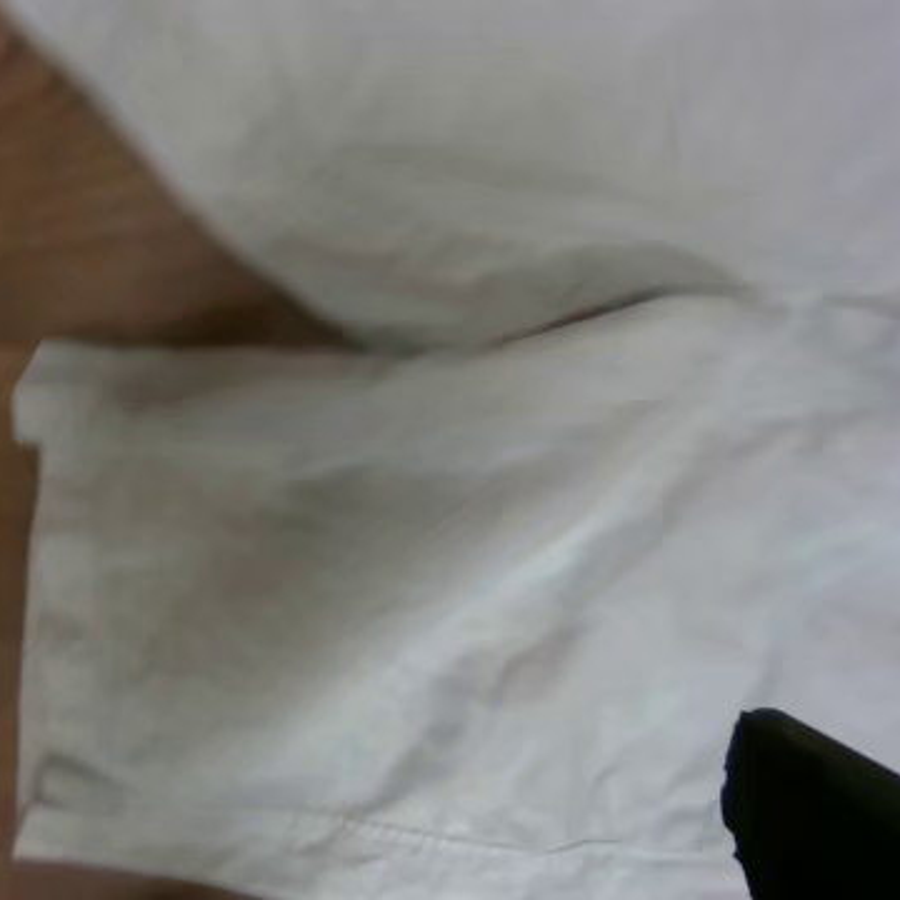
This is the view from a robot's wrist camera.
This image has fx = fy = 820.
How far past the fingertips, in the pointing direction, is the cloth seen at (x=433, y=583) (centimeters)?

23cm

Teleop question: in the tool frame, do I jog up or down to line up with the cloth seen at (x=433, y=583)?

Down

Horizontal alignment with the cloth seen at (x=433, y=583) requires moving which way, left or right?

Right

